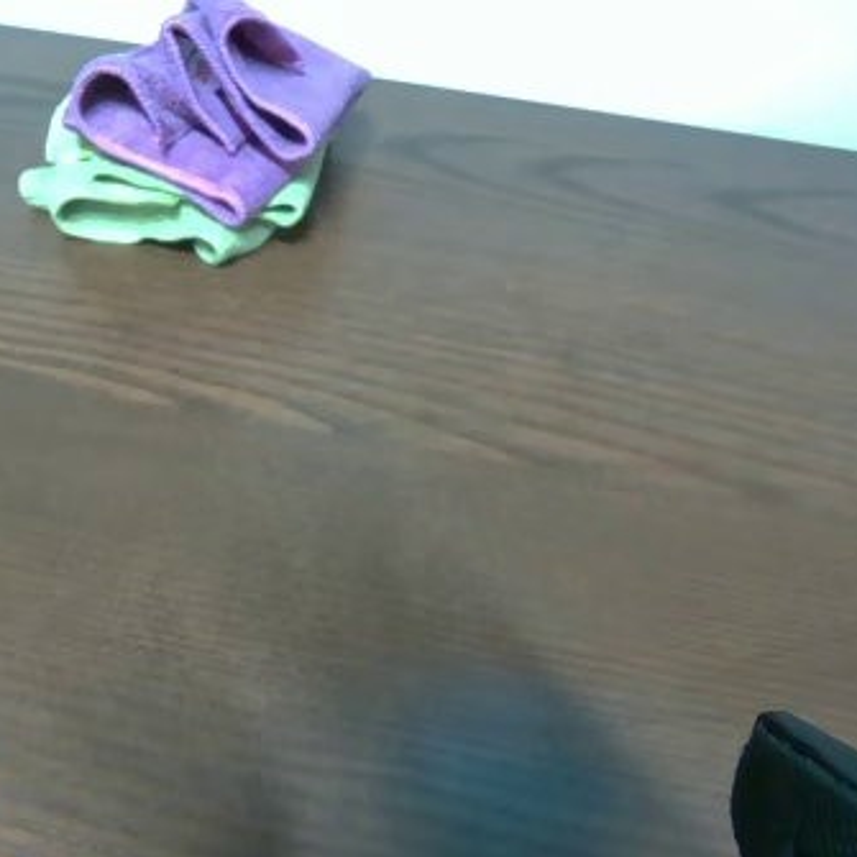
Quick check: fingertips to the lime-green cloth @ (113, 205), along the approach axis, how far?
[A] 320 millimeters
[B] 701 millimeters
[C] 1038 millimeters
[D] 473 millimeters
Answer: [A] 320 millimeters
Tell me the horizontal and vertical moves to align the end effector with the purple cloth @ (216, 106).
[A] left 58 millimeters, down 52 millimeters
[B] left 58 millimeters, up 52 millimeters
[C] right 58 millimeters, down 52 millimeters
[D] right 58 millimeters, up 52 millimeters
Answer: [B] left 58 millimeters, up 52 millimeters
The lime-green cloth @ (113, 205): left or right of the hand?
[A] right
[B] left
Answer: [B] left
Tell me the along-axis distance from the gripper's tips to the purple cloth @ (216, 106).
[A] 323 millimeters
[B] 626 millimeters
[C] 1215 millimeters
Answer: [A] 323 millimeters
Please report the up or down distance, in the wrist camera image, between the gripper's pointing line and the lime-green cloth @ (113, 205).
Answer: up 10 millimeters
